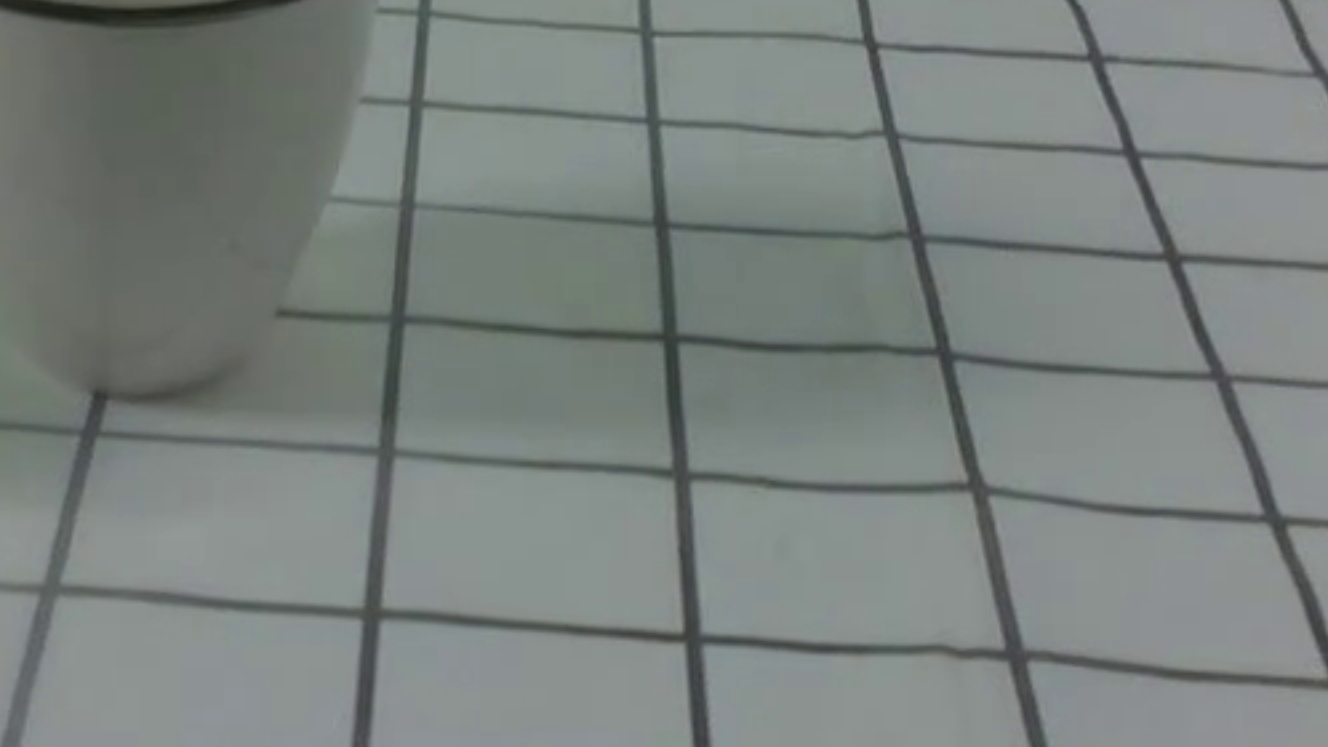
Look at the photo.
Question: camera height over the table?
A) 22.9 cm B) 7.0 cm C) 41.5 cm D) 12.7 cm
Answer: A) 22.9 cm

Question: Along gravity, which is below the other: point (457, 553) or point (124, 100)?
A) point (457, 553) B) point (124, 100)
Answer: A) point (457, 553)

